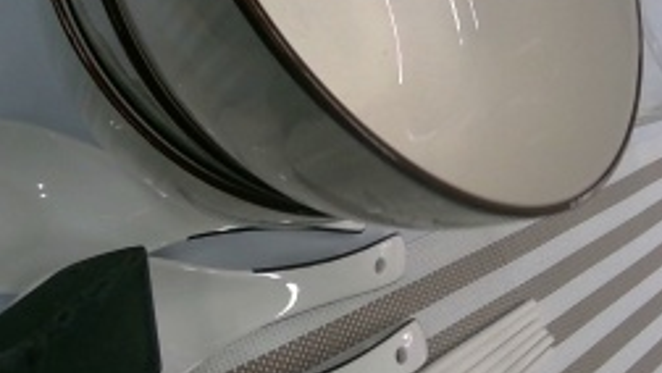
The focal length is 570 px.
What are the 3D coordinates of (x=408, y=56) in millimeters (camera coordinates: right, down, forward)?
(22, -35, 158)

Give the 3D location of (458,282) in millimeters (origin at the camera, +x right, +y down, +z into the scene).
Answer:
(53, 40, 231)

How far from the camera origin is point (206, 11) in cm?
7.5

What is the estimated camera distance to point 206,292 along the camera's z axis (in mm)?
164

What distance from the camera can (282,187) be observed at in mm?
101

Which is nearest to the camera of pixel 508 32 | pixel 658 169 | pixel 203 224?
pixel 508 32

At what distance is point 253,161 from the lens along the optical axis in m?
0.095

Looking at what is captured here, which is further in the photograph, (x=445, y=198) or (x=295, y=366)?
(x=295, y=366)

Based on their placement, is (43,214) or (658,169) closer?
(43,214)

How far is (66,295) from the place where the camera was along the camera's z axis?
0.070 meters

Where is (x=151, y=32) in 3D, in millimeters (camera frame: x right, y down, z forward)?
(-26, -22, 87)

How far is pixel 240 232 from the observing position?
17.7cm

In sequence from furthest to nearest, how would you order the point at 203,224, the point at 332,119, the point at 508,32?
the point at 203,224, the point at 508,32, the point at 332,119

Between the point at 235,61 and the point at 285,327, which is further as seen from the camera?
the point at 285,327

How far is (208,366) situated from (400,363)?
66mm

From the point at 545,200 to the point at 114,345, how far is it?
7.3 cm

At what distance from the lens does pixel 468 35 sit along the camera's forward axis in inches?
6.06

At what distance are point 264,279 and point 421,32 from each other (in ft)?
0.276

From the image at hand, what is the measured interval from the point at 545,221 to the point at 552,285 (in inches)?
1.21

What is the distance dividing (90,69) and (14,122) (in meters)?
0.051

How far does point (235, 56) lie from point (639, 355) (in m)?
0.291

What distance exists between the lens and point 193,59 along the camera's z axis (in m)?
0.083

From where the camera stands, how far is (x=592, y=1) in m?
0.136
